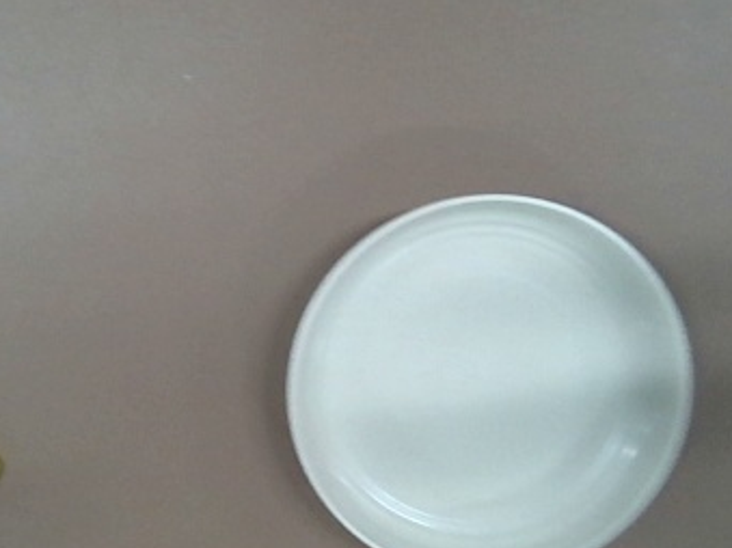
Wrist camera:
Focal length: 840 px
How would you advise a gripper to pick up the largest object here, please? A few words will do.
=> Grasp it gently by the rim
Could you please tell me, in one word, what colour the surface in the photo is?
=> Brown
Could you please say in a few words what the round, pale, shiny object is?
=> An empty plate
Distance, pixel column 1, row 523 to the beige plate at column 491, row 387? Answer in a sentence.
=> A string stretched from pixel column 1, row 523 to the beige plate at column 491, row 387 would measure 27.9 centimetres.
